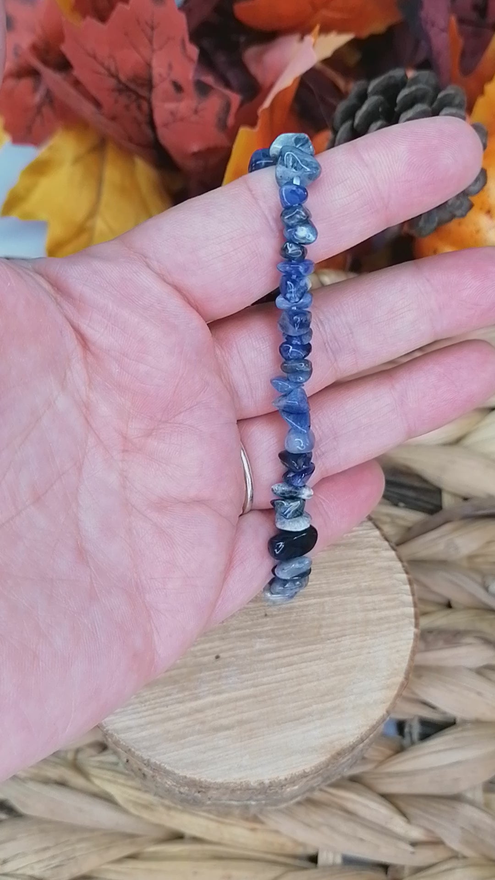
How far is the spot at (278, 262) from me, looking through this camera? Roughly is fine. Roughly 30 cm.
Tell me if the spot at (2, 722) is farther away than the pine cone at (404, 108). No.
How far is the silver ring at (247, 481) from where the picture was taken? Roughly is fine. Roughly 31 cm.
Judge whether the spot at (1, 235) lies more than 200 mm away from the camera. Yes.
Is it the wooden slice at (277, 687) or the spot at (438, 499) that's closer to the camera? The wooden slice at (277, 687).
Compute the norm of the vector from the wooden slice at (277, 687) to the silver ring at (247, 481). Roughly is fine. Roughly 5 cm.
